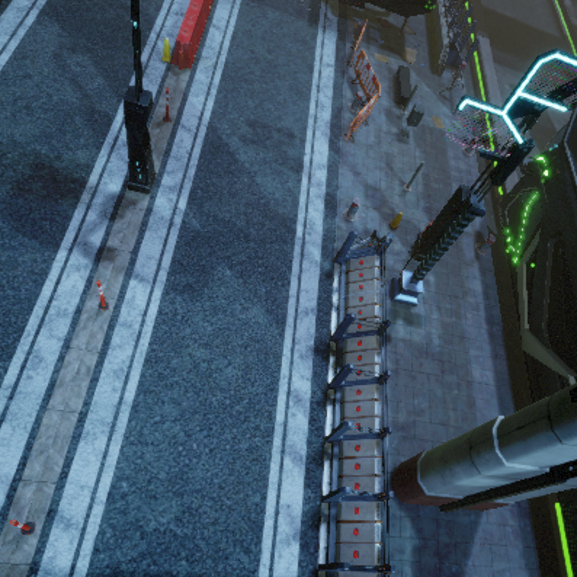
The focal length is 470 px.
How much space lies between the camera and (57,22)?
1449 centimetres

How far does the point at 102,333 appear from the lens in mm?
9834

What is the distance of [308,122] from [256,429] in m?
9.78

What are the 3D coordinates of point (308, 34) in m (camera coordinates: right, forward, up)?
(0.85, 17.49, 9.01)

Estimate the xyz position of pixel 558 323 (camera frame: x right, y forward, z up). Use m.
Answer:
(6.55, 10.56, -0.85)

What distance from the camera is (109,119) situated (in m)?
13.0

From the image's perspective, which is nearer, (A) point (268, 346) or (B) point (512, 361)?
(A) point (268, 346)

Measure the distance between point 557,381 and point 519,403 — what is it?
2477 millimetres

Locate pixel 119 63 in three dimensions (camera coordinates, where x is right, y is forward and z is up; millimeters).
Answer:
(-4611, 14244, 6229)

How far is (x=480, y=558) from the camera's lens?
891 cm

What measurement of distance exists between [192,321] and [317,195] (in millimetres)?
5325

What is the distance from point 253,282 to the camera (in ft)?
37.2

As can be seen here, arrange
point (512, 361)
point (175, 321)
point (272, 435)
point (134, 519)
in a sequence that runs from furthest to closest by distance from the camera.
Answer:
point (512, 361) > point (175, 321) > point (272, 435) > point (134, 519)

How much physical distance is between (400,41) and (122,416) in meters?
17.4

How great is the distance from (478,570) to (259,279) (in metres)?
7.99

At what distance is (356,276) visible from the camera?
1156 cm

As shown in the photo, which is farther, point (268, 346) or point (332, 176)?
point (332, 176)

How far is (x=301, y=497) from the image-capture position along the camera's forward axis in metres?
8.88

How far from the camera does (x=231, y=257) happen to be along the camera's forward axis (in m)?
11.6

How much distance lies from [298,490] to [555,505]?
23.1ft

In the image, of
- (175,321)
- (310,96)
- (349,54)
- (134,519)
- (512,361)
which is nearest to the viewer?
(134,519)

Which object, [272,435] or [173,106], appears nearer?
[272,435]

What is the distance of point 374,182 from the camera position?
1422 centimetres
